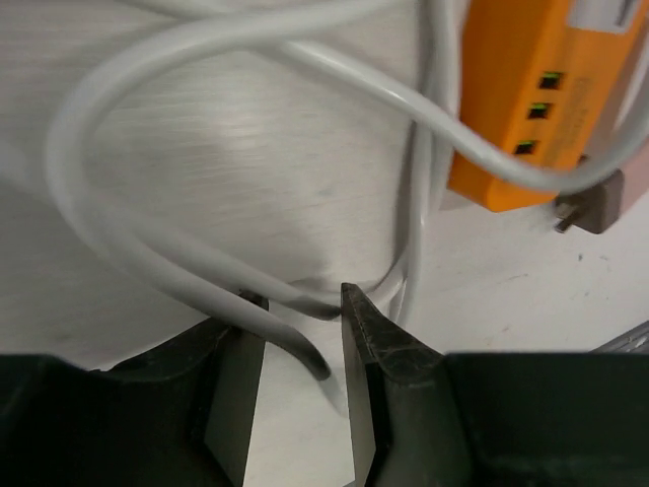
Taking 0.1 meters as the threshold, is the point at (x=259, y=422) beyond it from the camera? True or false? true
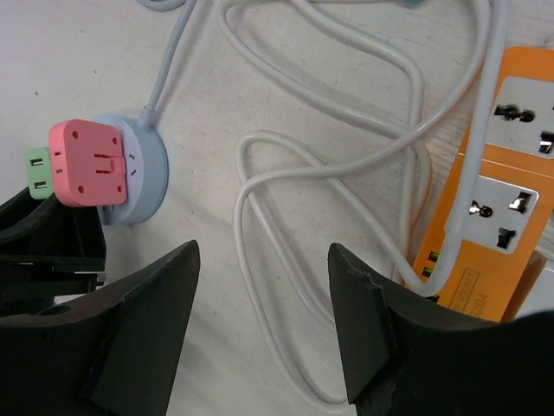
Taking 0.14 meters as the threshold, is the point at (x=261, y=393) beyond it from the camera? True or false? true
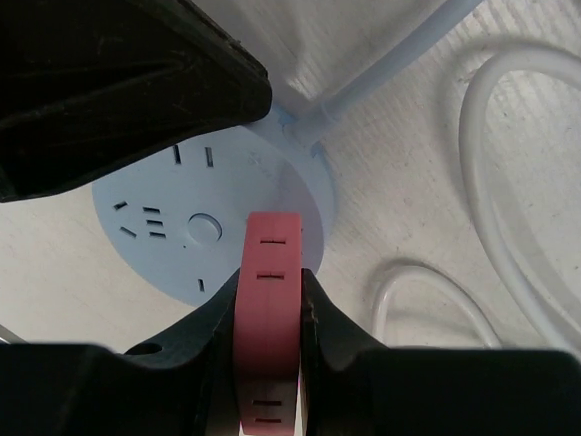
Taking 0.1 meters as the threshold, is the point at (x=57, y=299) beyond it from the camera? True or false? true
